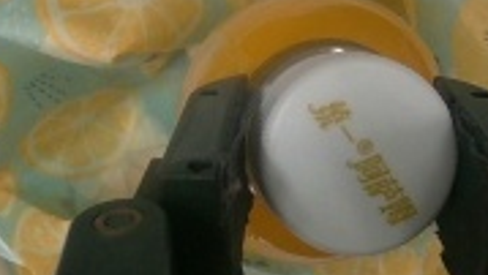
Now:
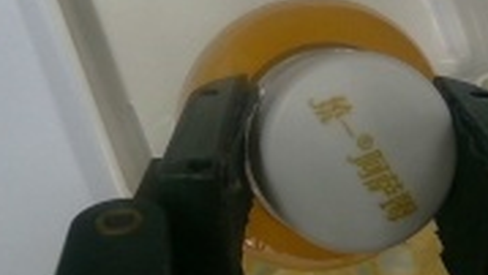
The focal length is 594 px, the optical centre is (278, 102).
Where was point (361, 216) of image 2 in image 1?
moved
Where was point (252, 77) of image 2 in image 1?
moved
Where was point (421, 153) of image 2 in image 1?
moved
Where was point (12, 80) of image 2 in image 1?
out of view
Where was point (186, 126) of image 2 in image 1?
on the gripper
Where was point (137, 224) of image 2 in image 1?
on the gripper
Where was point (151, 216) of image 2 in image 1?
on the gripper
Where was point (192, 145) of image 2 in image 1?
on the gripper
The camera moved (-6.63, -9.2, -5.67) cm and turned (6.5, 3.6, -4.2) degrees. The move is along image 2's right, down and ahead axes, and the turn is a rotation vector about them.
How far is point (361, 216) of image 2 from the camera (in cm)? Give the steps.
Match in image 1: it moved, so can't triangulate
Depth ≈ 9.3 cm
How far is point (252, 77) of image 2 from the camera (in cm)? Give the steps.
Match in image 1: it moved, so can't triangulate
Depth ≈ 12.1 cm
